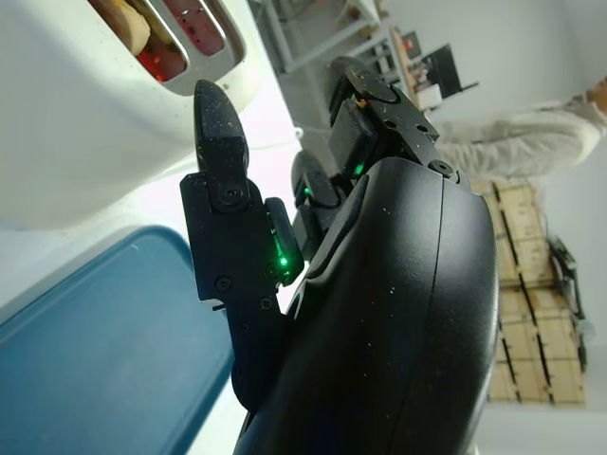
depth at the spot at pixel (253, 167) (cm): 41.4
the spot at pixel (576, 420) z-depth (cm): 254.1
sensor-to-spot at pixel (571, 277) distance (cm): 265.9
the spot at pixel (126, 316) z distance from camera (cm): 20.9
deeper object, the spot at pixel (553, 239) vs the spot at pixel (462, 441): spot at pixel (553, 239)
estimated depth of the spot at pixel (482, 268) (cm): 6.4
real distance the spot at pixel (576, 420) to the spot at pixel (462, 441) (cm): 407.2
